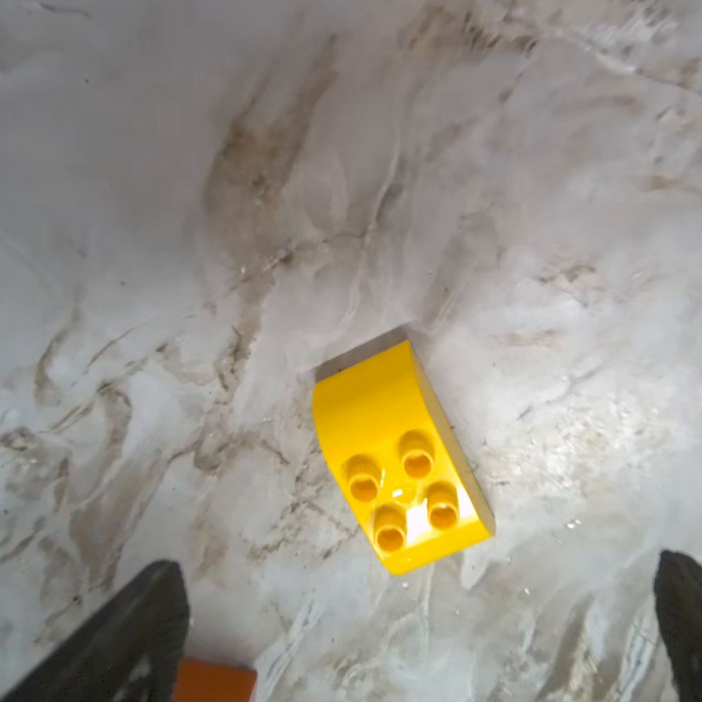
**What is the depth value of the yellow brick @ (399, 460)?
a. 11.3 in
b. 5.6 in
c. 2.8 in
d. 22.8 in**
b

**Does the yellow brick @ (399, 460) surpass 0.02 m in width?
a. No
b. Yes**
b

